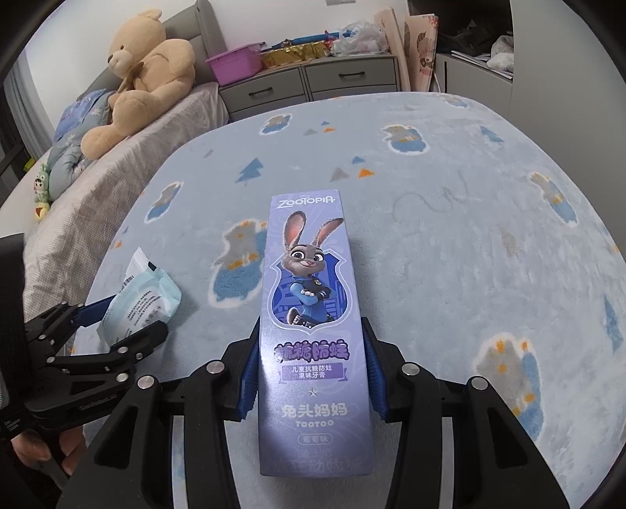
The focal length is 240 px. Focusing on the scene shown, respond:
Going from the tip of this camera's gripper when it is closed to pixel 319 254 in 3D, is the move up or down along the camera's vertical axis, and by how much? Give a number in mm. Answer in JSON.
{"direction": "up", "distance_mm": 40}

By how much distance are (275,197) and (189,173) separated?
275mm

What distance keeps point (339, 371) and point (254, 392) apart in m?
0.03

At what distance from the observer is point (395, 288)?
0.489 ft

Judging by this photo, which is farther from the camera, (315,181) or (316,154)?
(316,154)

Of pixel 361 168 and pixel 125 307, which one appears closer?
pixel 125 307

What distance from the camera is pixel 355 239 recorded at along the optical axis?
0.590 ft

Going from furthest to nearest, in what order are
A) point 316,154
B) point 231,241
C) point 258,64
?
point 258,64 > point 316,154 > point 231,241

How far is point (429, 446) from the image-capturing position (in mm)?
43

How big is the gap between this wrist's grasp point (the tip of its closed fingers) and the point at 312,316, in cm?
3.3

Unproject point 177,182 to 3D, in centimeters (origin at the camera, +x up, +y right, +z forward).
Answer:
(12.7, -21.7, 32.3)

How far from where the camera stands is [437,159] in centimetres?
22.3

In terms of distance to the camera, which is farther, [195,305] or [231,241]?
[231,241]

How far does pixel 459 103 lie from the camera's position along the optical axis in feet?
1.07

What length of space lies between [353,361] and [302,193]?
100 millimetres

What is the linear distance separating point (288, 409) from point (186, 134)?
1042 millimetres

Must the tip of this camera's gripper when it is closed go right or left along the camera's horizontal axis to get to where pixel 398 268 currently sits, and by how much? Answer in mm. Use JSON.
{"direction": "right", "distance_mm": 57}

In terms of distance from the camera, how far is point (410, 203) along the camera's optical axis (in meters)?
0.19

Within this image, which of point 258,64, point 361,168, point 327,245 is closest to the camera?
point 327,245

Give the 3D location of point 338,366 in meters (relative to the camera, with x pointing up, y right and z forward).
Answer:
(-0.040, 0.010, 0.086)

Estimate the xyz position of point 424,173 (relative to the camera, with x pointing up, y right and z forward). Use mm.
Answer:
(89, 112, 212)

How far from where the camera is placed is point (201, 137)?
1.430ft

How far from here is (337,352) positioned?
0.294 feet

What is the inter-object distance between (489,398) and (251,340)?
0.311 ft

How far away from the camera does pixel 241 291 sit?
17.4 cm

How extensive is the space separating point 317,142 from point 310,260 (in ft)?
0.76

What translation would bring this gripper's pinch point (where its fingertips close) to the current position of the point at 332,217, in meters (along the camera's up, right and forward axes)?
(0.061, 0.009, 0.000)
